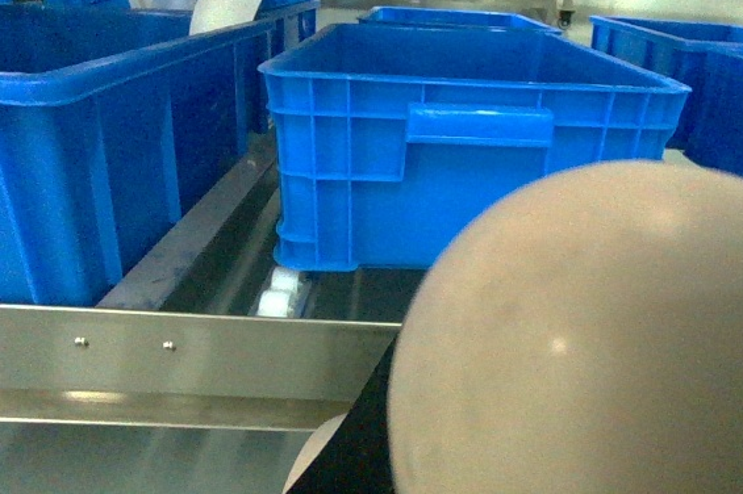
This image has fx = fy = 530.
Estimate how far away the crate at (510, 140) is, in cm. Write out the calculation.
Actual span ≈ 29.6 cm
Endpoints: (279, 149), (670, 135)
Span in the image = √((670 − 279)² + (149 − 135)²) = 391 px
Distance from the camera = focal length × actual span ÷ span in the image = 530 × 29.6 ÷ 391 = 40.1 cm
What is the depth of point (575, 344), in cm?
6.4
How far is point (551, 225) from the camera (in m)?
0.076
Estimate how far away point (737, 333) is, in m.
0.062
